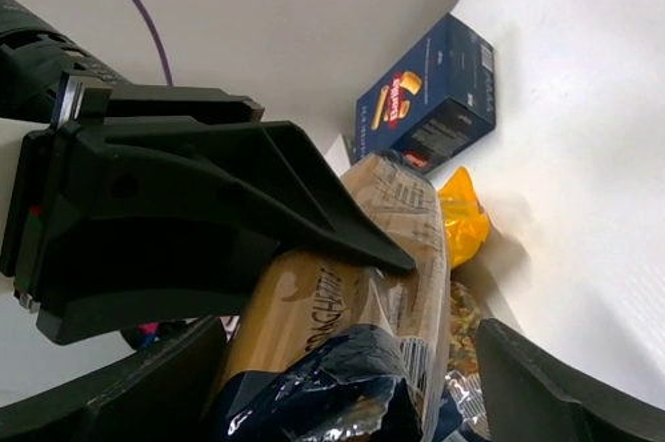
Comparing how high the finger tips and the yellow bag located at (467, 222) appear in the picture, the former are lower.
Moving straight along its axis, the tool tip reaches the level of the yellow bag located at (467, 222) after 25.4 cm.
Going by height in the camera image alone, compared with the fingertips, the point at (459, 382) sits lower.
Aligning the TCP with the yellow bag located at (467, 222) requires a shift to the right.
